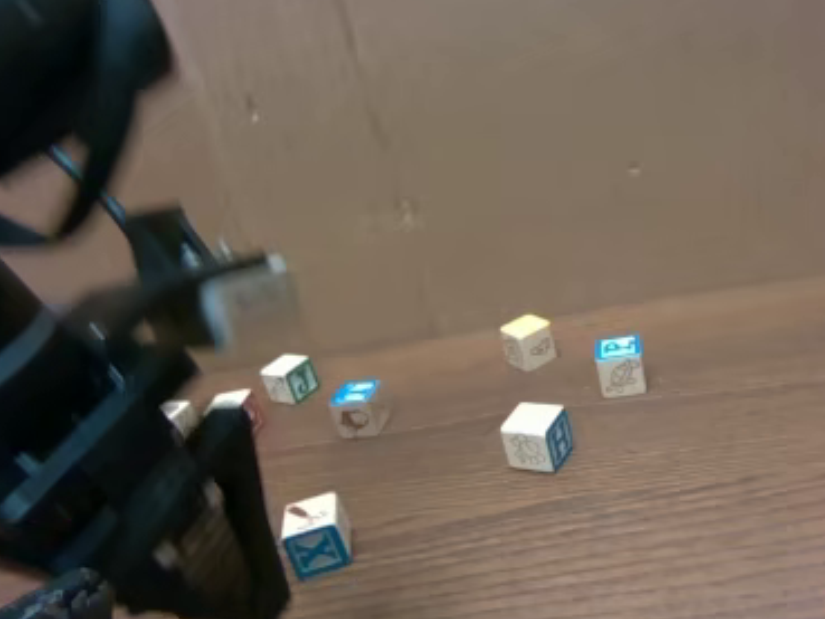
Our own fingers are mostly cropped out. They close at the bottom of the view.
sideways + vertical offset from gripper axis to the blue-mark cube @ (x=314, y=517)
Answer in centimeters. 10.1 centimeters to the left; 17.9 centimeters down
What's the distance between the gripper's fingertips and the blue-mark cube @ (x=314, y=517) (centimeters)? approx 32.4 centimeters
